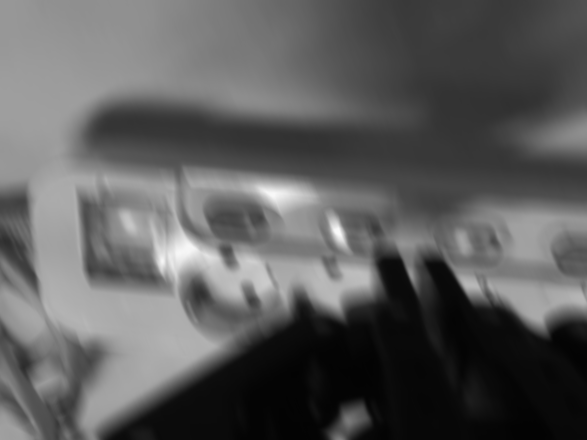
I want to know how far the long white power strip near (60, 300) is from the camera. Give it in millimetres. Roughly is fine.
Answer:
215 millimetres
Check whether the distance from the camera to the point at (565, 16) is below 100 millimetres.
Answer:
no
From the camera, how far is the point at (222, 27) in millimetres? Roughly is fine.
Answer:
210 millimetres
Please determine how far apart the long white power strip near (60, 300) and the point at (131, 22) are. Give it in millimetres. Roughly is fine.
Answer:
110 millimetres
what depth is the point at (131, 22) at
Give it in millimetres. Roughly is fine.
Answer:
212 millimetres
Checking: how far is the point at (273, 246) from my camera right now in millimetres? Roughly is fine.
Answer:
202 millimetres
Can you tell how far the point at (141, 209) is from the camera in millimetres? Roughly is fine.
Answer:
199 millimetres
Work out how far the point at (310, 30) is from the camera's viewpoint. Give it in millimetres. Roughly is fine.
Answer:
207 millimetres
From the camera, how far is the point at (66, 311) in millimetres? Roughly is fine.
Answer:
217 millimetres
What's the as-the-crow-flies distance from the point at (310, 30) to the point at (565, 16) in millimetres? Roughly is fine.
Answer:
94 millimetres
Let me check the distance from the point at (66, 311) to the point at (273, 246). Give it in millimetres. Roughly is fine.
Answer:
87 millimetres
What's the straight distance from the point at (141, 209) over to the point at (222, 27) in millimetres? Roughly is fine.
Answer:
75 millimetres
